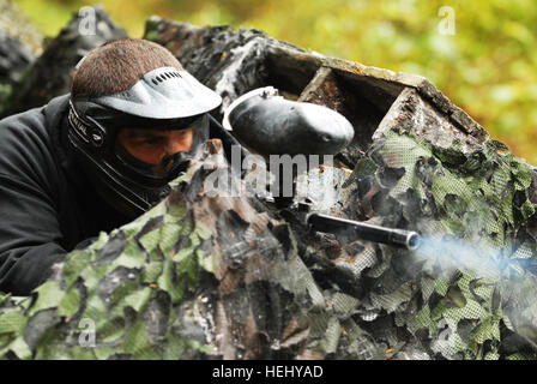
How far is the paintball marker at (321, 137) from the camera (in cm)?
425.3
